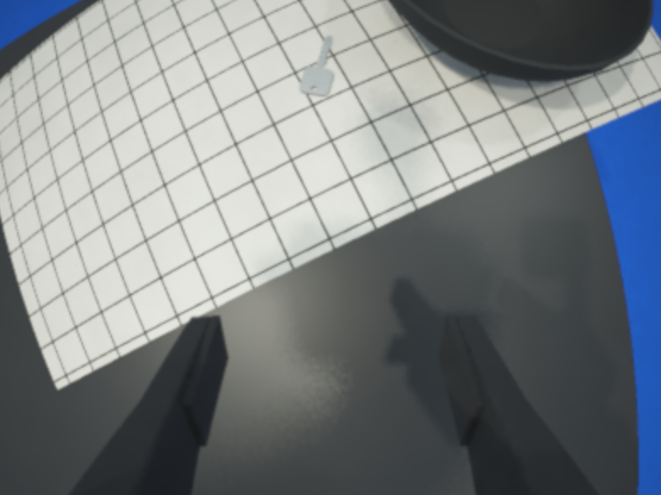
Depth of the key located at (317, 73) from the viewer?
11.6 inches.
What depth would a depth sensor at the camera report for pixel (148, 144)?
12.1 inches.
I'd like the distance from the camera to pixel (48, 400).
11.9 inches.
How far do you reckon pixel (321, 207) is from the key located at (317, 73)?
3.9 inches.
